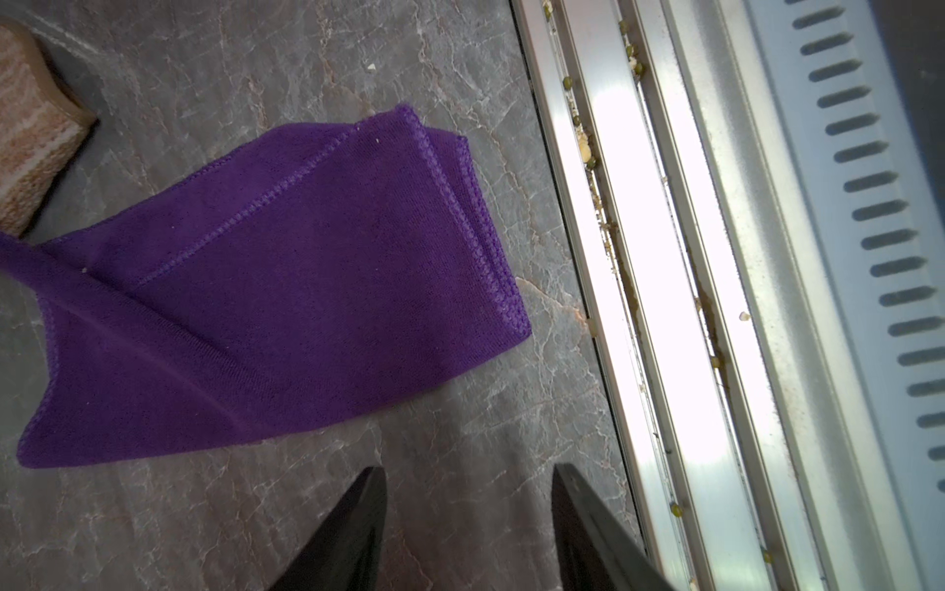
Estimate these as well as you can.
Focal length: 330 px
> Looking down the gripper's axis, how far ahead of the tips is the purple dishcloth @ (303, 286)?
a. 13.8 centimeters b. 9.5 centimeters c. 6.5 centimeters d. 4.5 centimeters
b
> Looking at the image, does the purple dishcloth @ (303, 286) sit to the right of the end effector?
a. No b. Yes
a
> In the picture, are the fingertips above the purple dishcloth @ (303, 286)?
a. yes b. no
b
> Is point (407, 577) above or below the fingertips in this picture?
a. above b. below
b
